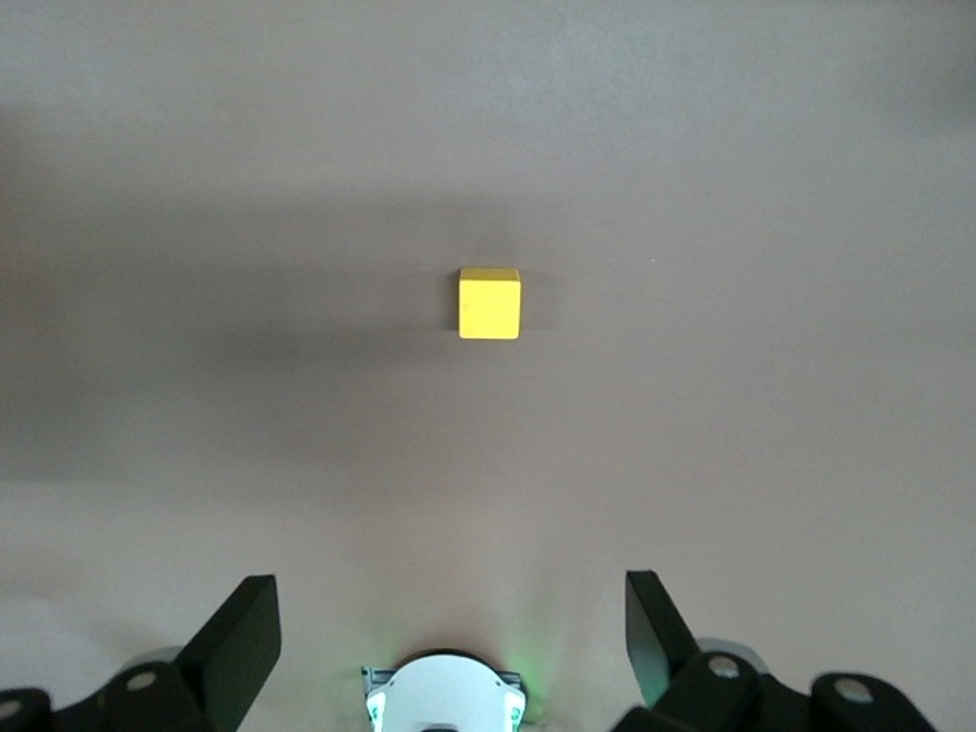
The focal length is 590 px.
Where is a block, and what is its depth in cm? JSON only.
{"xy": [490, 302], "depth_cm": 47.8}
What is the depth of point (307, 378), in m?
0.553
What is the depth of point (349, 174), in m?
0.483
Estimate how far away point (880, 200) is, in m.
0.490
